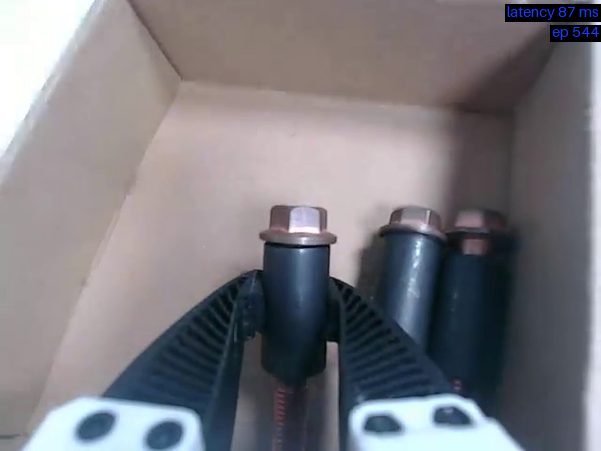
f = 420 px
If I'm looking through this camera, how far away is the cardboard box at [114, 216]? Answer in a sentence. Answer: It's 19.3 centimeters away.
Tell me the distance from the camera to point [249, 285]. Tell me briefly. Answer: About 12.4 centimeters.
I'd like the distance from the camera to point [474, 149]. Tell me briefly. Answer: Close to 18.3 centimeters.
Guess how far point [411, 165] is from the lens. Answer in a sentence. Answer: It's 18.4 centimeters away.
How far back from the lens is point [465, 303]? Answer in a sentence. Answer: It's 14.4 centimeters away.
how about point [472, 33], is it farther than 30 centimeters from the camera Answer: Nope.
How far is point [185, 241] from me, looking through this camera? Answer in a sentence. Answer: Point [185, 241] sits about 18.6 centimeters away.
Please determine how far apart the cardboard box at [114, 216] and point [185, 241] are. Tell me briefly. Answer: About 3.7 centimeters, straight-line.
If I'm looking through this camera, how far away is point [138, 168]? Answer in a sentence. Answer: Point [138, 168] sits about 20.4 centimeters away.
